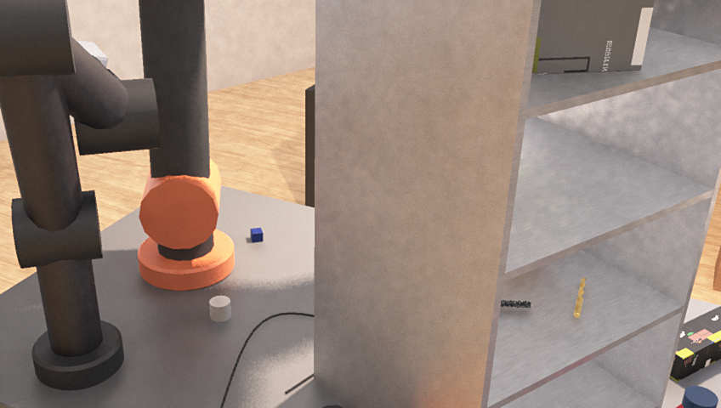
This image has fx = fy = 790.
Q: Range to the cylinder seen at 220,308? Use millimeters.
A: 1050
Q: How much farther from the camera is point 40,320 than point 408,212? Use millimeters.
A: 337
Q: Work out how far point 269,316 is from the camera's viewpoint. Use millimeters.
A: 1068
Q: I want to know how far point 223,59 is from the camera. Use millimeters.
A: 4027
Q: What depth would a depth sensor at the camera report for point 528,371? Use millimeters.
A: 749
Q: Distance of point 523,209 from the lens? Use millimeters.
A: 742
